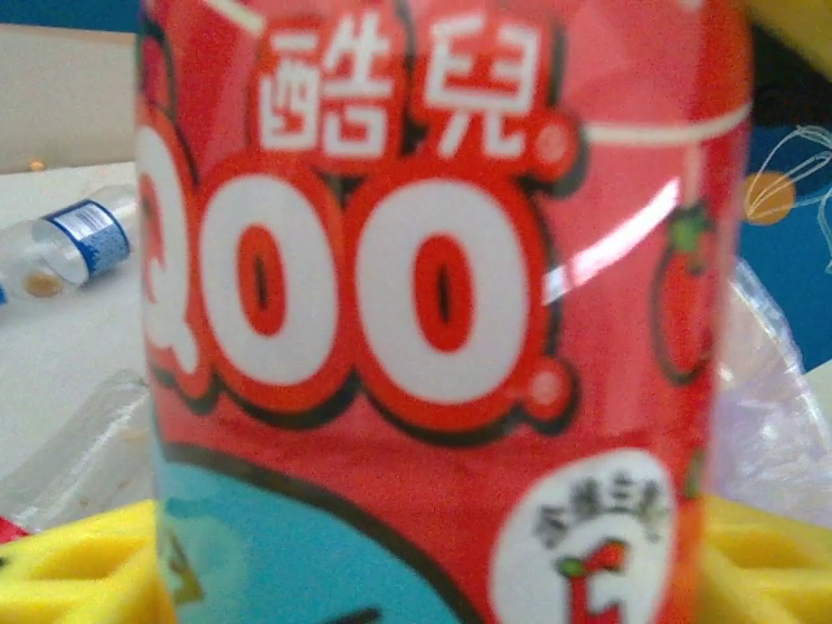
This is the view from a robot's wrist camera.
Which way in the image would the blue-labelled bottle at (81, 241) need to slide to cover the red Qoo bottle at (429, 325), right or left?
=> right
After rotating the image 180 degrees, does the blue-labelled bottle at (81, 241) appear to the left of the red Qoo bottle at (429, 325)?
=> no
